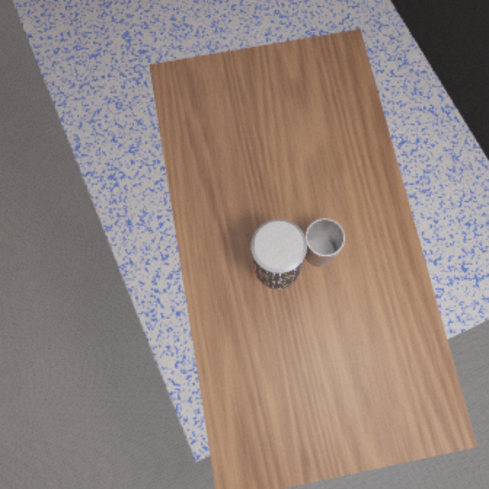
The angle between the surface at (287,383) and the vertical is 90°.
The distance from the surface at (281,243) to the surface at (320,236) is 136 millimeters.
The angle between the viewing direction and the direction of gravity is 15°.
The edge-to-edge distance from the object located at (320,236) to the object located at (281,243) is 6 millimeters.
